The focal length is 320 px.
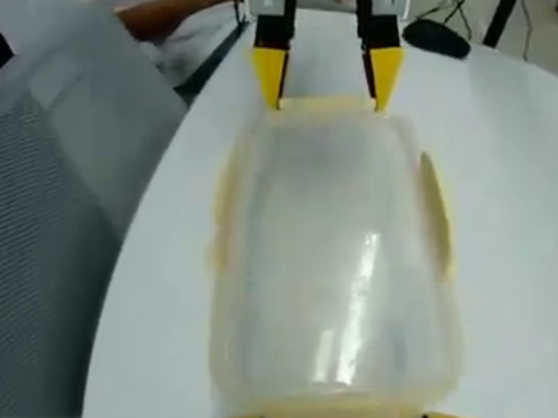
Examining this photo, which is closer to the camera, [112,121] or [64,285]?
[64,285]

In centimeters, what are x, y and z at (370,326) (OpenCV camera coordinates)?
(5.0, 6.5, 16.5)

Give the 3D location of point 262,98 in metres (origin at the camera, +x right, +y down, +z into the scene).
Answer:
(-0.021, -0.118, 0.334)

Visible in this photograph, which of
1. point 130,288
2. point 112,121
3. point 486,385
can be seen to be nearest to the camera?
point 486,385

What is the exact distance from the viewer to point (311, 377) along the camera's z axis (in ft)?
0.508

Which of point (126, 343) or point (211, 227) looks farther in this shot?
point (211, 227)

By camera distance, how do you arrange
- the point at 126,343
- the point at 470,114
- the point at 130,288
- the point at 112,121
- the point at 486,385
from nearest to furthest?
the point at 486,385 → the point at 126,343 → the point at 130,288 → the point at 112,121 → the point at 470,114

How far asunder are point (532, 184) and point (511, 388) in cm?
20.9

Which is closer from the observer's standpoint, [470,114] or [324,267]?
[324,267]

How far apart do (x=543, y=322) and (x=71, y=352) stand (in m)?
0.398

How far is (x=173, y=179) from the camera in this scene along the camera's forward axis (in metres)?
0.283

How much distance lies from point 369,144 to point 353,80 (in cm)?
15.2

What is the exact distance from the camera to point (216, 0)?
24.73 inches

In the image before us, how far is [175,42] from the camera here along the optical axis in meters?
0.642

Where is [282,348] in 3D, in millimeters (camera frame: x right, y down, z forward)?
(0, 76, 166)

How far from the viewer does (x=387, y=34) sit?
0.579 feet

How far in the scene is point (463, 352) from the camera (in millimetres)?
183

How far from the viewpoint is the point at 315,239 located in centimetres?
19.8

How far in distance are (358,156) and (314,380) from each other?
6.02 inches

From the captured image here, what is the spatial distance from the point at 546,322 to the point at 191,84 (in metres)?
0.755

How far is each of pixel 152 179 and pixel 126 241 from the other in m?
0.063

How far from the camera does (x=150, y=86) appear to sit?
304mm

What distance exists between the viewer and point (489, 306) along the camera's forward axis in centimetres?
19.8
